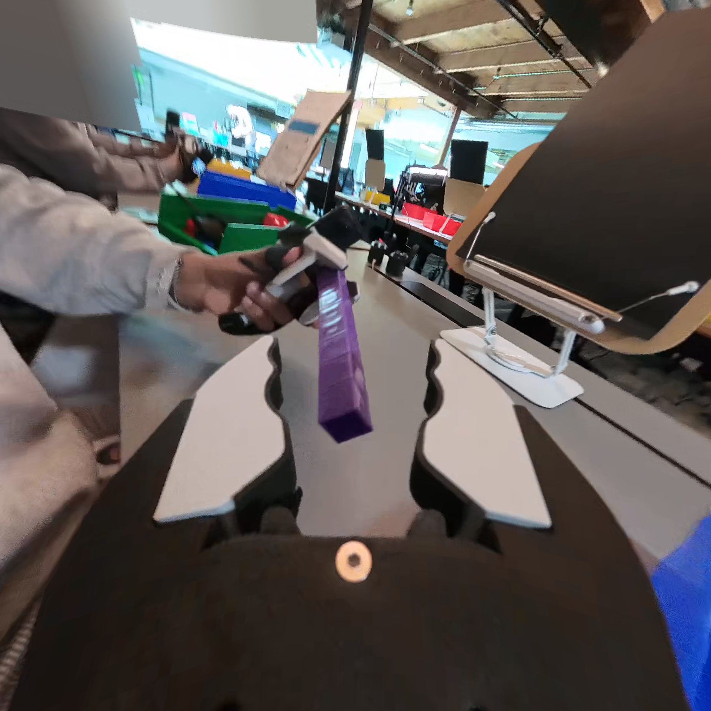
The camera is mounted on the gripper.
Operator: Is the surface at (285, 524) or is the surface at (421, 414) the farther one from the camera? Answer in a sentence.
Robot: Seen from the camera, of the surface at (285, 524) and the surface at (421, 414) the further one is the surface at (421, 414).
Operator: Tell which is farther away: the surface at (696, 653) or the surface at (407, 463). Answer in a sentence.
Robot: Looking at the surface at (696, 653) and the surface at (407, 463), the one further back is the surface at (407, 463).
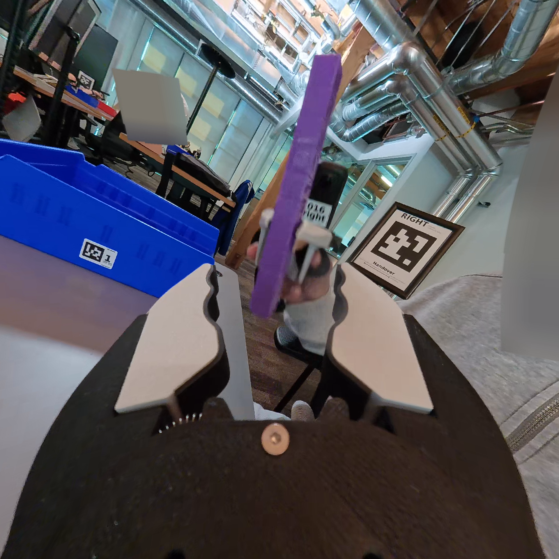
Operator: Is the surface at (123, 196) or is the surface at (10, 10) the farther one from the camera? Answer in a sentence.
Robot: Seen from the camera, of the surface at (123, 196) and the surface at (10, 10) the further one is the surface at (10, 10).
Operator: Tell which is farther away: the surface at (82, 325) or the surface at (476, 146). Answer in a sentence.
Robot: Looking at the surface at (82, 325) and the surface at (476, 146), the one further back is the surface at (476, 146).
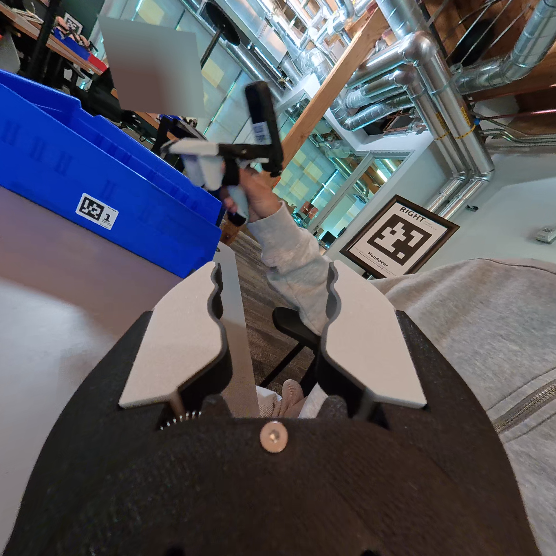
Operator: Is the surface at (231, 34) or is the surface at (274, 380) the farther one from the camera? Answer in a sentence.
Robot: Seen from the camera, of the surface at (231, 34) and the surface at (274, 380) the further one is the surface at (231, 34).
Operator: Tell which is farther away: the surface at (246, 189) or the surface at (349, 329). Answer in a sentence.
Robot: Looking at the surface at (246, 189) and the surface at (349, 329), the one further back is the surface at (246, 189).
